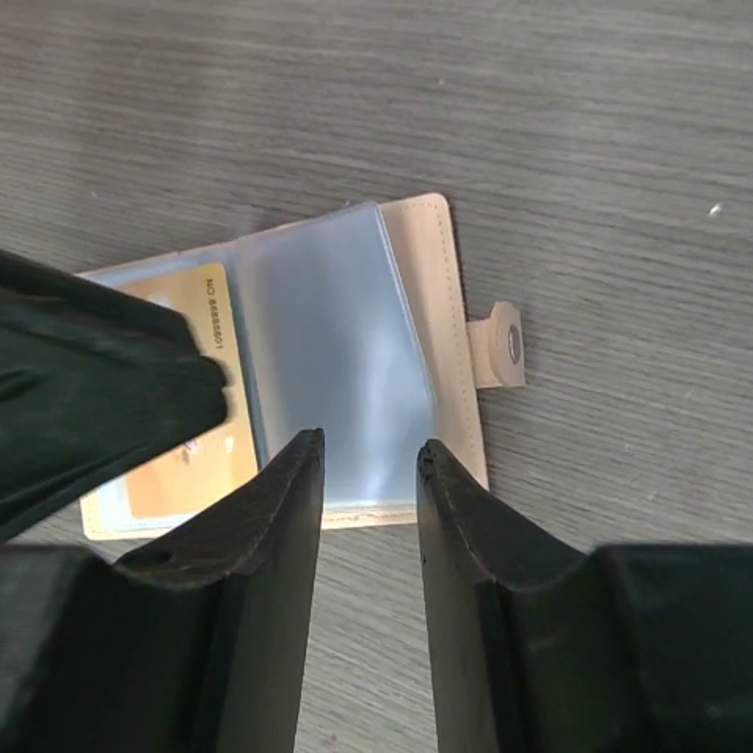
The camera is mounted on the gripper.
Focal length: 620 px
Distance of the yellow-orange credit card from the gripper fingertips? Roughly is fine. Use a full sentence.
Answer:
Measured from the fingertips, the yellow-orange credit card is 0.11 meters away.
